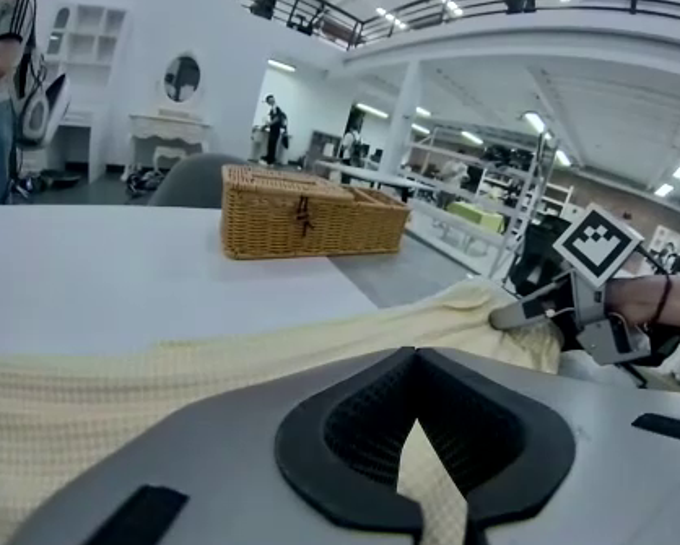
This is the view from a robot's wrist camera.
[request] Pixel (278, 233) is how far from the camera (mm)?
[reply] 342mm
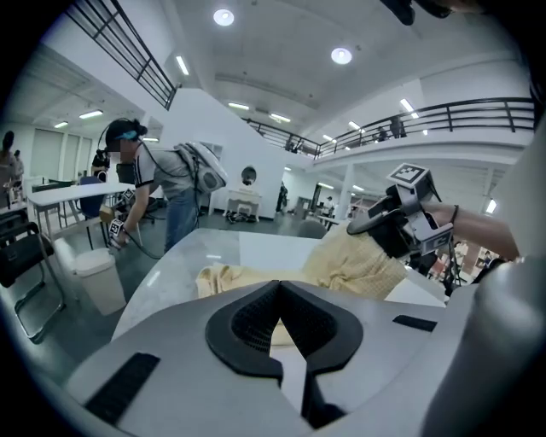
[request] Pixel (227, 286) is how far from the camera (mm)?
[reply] 232mm
